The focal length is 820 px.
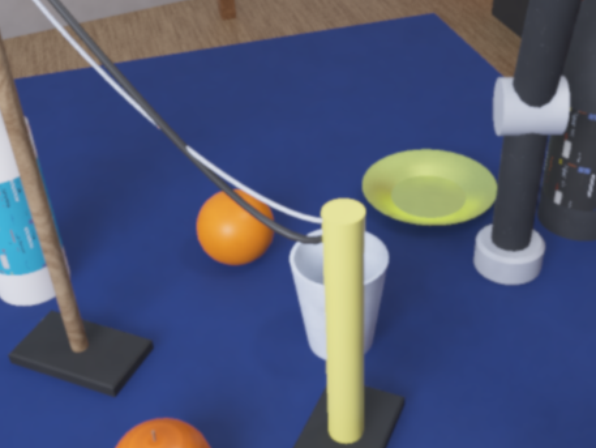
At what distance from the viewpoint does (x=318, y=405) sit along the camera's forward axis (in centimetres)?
70.6

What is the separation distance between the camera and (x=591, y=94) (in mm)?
796

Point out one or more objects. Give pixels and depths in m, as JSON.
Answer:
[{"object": "plate", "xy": [429, 187], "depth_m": 0.983}]

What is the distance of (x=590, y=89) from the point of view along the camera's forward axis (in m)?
0.794

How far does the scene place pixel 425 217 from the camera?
93.5 centimetres

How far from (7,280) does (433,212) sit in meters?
0.469

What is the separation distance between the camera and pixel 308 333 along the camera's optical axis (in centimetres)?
76.8

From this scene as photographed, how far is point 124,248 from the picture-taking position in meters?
0.920

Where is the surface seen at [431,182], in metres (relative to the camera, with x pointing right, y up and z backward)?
(0.161, 0.050, -0.992)

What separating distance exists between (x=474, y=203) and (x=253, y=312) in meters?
0.297

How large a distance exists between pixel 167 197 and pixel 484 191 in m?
0.378

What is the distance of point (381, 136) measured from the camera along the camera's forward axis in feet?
3.578

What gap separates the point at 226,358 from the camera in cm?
77.7

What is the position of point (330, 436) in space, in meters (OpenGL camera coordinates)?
(0.027, -0.177, -0.678)
